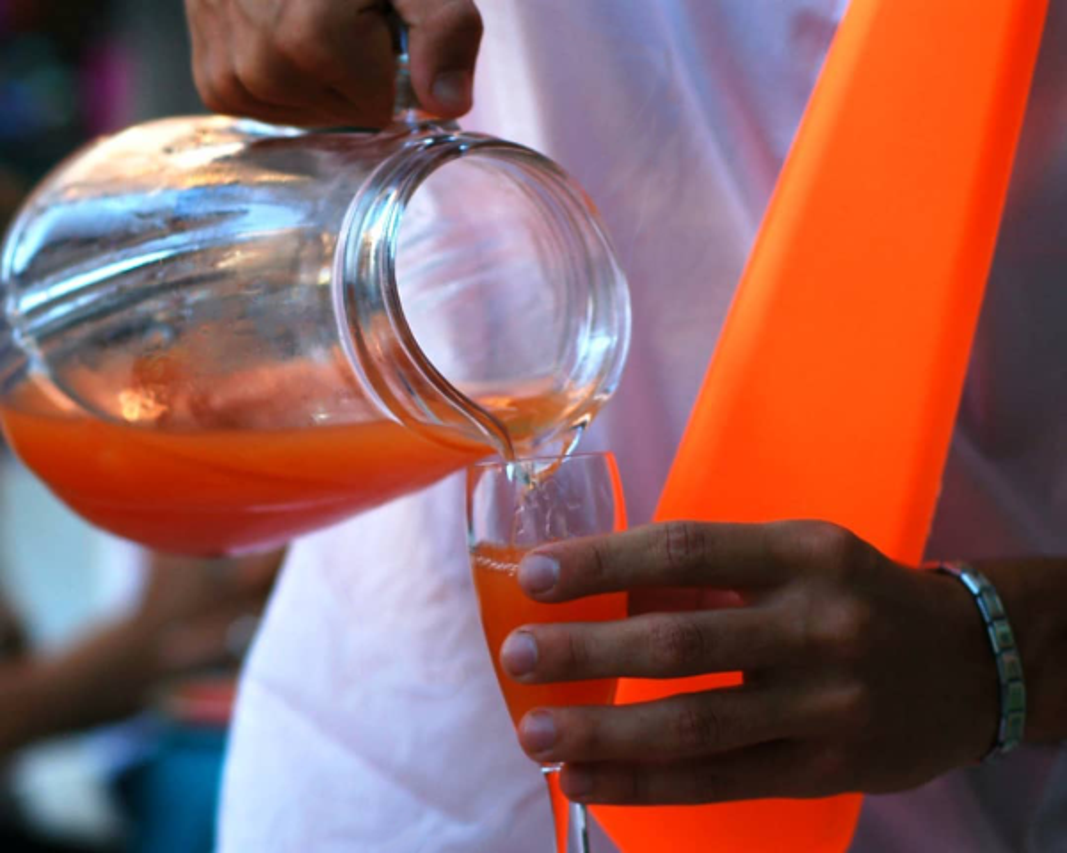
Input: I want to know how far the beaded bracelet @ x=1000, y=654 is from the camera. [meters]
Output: 0.577 meters
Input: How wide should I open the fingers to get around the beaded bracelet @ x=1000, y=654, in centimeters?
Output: 0.7 centimeters
